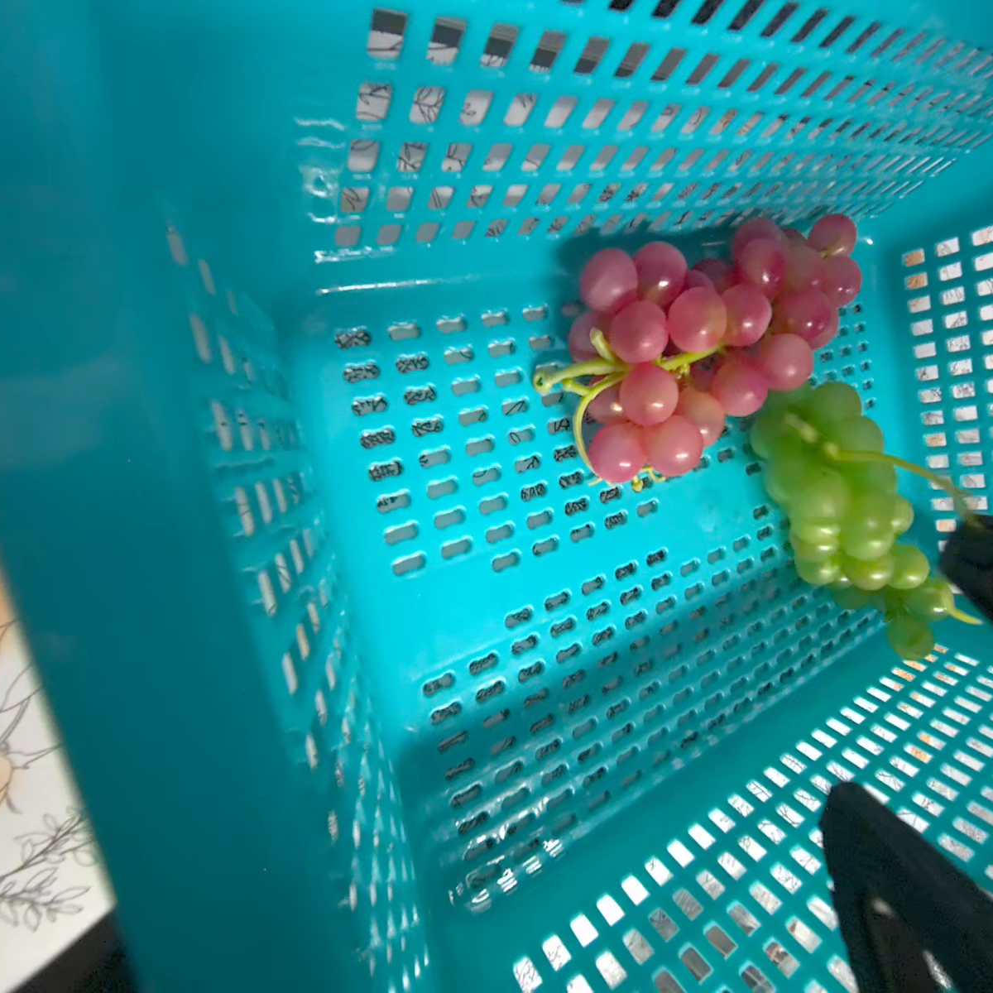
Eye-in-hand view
The lateral correction needed for the teal basket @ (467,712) is to the left.
Depth-wise, along the approach, the teal basket lies in front of the fingers by 0.066 m.
